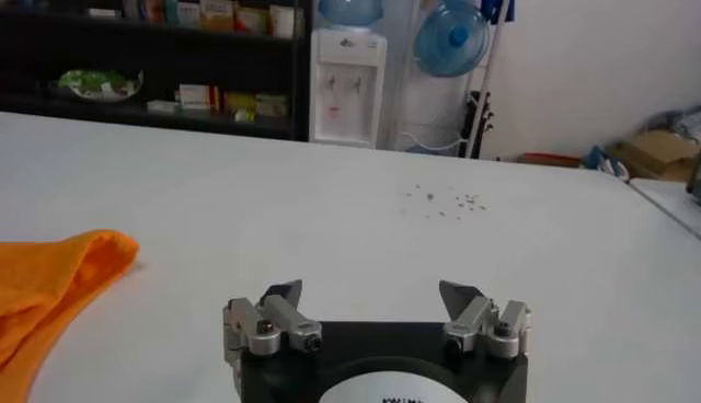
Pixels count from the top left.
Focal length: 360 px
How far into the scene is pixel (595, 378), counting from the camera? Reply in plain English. The distance from the camera to pixel (595, 378) comes out to 0.27 m.
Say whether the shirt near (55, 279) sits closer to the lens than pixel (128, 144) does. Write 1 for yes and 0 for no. 1
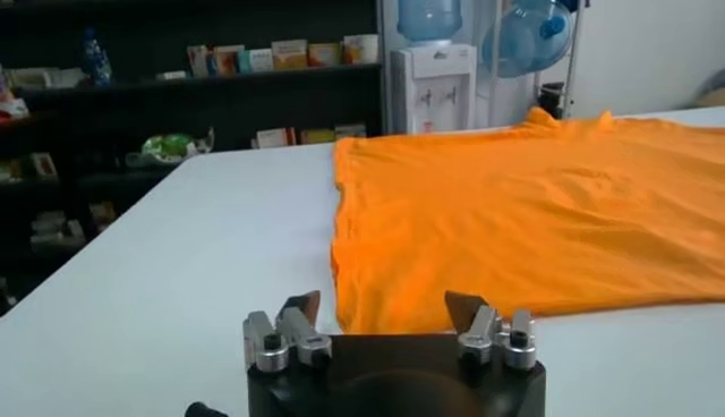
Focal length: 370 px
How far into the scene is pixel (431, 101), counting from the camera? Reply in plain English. The distance from the camera to pixel (431, 101) comes out to 1.54 m.
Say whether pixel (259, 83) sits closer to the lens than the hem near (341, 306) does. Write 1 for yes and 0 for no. 0
